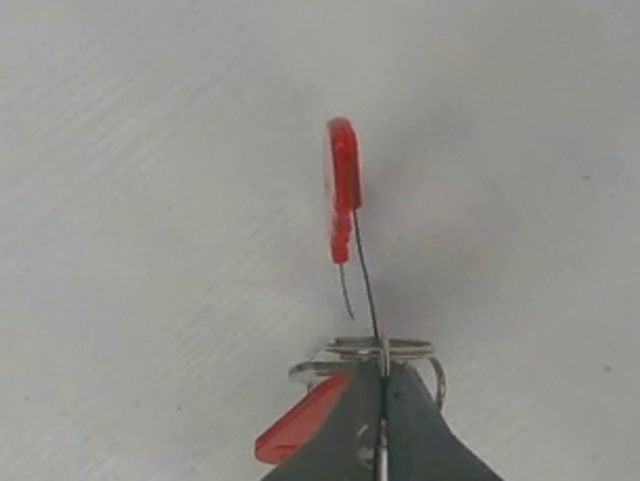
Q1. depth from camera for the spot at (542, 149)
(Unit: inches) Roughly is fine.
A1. Approximately 13 inches.

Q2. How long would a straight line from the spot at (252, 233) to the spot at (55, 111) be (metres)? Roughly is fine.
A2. Approximately 0.09 metres.

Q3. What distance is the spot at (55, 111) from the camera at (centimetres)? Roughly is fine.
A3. Approximately 33 centimetres.

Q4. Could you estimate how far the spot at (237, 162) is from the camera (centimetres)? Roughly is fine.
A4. Approximately 33 centimetres.

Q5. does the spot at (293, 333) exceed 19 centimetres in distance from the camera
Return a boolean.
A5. True

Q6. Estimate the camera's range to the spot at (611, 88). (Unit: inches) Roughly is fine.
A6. Approximately 13 inches.

